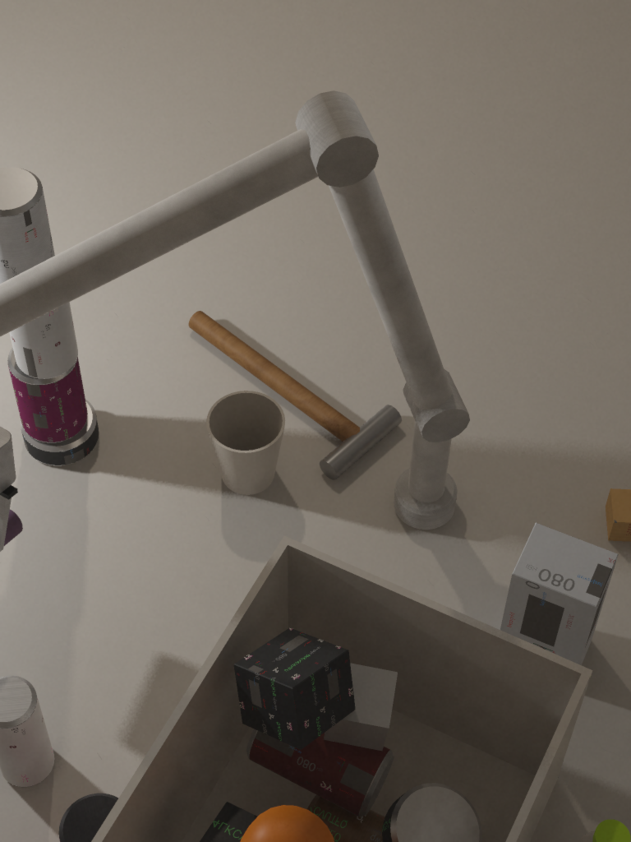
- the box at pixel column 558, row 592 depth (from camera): 1.4 metres.
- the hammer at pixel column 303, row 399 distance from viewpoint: 1.7 metres.
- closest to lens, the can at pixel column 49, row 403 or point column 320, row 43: The can at pixel column 49, row 403.
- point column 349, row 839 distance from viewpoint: 1.3 metres.
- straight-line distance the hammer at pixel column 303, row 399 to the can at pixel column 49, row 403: 0.3 metres.
